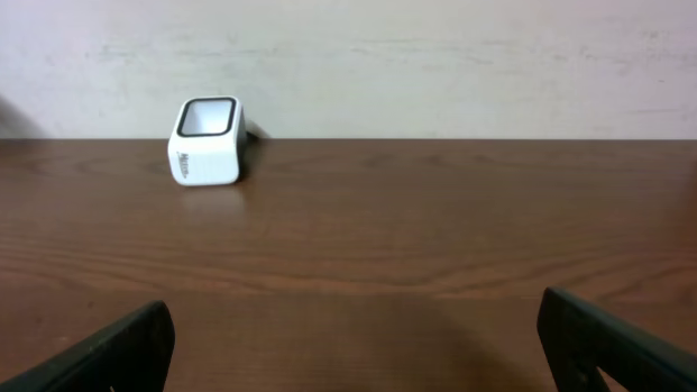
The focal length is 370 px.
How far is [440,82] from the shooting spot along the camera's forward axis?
21.94 inches

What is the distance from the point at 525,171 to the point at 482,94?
0.14 metres

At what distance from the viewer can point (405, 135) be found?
1.989 feet

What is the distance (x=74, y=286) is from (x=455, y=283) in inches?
13.75

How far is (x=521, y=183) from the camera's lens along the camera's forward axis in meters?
0.48

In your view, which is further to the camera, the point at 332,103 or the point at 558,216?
the point at 332,103

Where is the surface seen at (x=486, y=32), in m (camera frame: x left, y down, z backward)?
(-0.197, -0.234, -0.517)

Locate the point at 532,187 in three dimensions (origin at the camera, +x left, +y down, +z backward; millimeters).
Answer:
(-240, -12, -473)

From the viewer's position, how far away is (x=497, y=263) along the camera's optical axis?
35.2 cm

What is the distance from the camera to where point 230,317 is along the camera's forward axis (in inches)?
11.84

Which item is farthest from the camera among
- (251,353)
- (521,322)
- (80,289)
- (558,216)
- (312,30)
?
(312,30)

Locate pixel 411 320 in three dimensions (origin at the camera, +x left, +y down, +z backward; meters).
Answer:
(-0.051, 0.101, -0.296)

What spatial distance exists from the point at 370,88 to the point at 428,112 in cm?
10.0

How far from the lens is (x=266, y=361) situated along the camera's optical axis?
267mm

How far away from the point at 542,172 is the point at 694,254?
0.19m

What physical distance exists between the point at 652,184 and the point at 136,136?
0.79 meters

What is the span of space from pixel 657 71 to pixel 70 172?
88.0cm

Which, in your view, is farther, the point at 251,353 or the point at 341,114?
the point at 341,114

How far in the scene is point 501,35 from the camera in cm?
51.9

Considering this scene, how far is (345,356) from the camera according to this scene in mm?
269

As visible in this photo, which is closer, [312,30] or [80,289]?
[80,289]

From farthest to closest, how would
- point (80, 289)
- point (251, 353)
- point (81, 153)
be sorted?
point (81, 153)
point (80, 289)
point (251, 353)

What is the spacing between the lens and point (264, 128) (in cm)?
61.1
